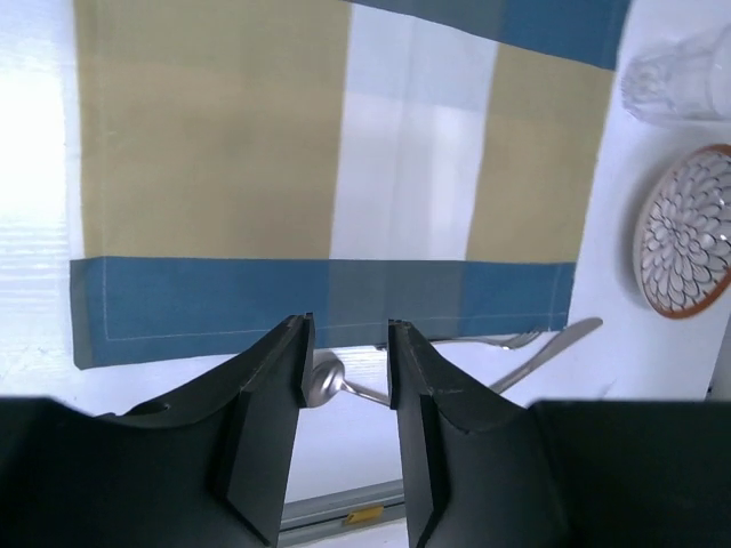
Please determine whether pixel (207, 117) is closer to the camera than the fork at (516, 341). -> Yes.
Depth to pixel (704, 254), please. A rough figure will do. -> Close to 56 cm.
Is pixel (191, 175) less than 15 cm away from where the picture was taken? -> No.
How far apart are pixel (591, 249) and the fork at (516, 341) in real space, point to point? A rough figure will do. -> Close to 13 cm.
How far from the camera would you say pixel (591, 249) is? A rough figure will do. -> 50 cm or so.
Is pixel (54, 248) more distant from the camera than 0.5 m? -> No.
